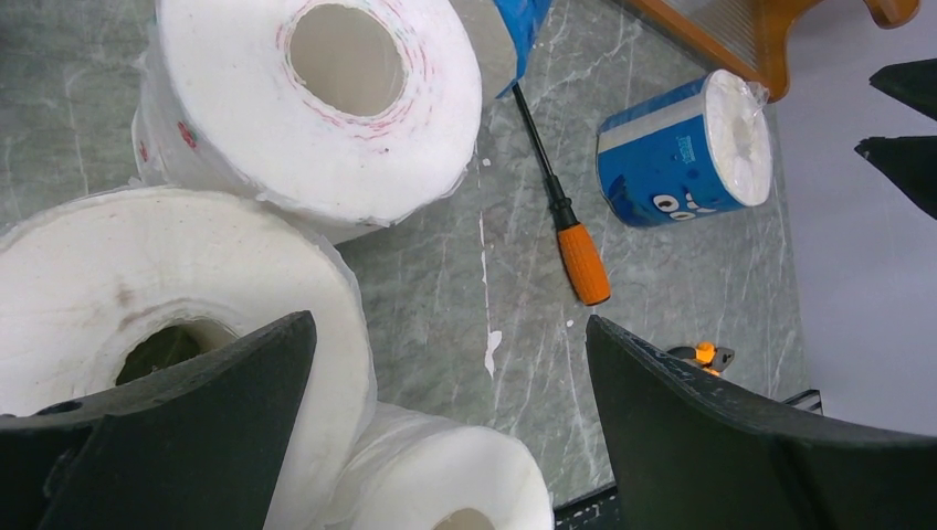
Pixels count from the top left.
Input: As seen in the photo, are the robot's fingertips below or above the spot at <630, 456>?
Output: above
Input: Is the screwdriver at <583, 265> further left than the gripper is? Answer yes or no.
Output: no
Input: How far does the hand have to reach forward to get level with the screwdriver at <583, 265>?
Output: around 0.155 m
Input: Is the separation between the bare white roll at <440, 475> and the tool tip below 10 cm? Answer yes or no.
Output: yes
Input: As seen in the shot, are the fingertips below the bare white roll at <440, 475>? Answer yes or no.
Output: no
